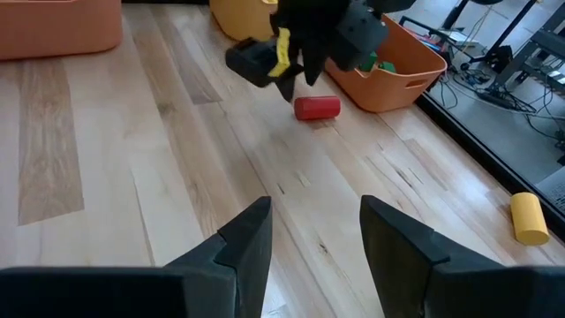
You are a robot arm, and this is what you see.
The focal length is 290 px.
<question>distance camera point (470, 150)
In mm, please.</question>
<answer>Approx. 433mm</answer>
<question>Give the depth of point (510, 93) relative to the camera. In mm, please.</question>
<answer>Approx. 2683mm</answer>
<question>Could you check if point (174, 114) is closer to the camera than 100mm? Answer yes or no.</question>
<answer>No</answer>
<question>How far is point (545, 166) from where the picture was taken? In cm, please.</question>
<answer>Approx. 204.7cm</answer>
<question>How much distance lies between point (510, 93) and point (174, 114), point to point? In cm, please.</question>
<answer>Approx. 329.4cm</answer>
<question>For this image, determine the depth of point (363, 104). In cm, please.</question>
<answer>Approx. 43.7cm</answer>
